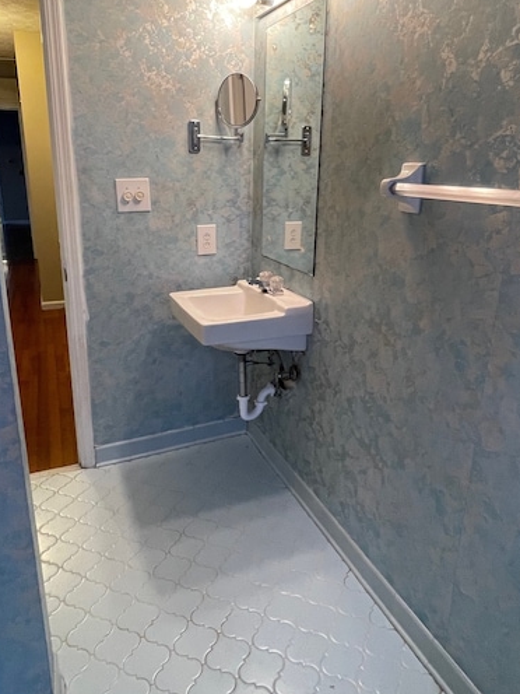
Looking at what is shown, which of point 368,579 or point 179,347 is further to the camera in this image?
point 179,347

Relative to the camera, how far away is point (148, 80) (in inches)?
66.9

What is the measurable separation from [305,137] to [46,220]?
3.47 meters

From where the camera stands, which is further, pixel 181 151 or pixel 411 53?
pixel 181 151

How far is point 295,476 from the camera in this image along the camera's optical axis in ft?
6.66

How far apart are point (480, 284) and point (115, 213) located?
1397 millimetres

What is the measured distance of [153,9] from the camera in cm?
162

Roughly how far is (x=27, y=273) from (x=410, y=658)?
5.92 m

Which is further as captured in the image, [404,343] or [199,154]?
[199,154]

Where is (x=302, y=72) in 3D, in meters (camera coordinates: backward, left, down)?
(-1.57, -0.15, -0.99)

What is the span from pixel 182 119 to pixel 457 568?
1.77 metres

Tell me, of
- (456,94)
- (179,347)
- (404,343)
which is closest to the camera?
(456,94)

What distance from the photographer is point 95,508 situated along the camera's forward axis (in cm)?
195

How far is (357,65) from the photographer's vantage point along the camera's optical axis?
4.25ft

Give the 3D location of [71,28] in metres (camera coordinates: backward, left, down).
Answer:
(-1.54, 0.68, -1.15)

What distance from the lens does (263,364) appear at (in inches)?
85.9

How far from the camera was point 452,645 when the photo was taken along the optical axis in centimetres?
131

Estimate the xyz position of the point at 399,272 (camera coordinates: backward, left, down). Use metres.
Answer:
(-1.26, -0.38, -0.21)

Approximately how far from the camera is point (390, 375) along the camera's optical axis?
1.36 meters

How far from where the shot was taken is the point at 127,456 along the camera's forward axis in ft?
7.33

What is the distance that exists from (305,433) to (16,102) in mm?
6127

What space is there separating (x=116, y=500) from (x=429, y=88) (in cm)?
185

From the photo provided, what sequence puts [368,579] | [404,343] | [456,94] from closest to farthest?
[456,94]
[404,343]
[368,579]
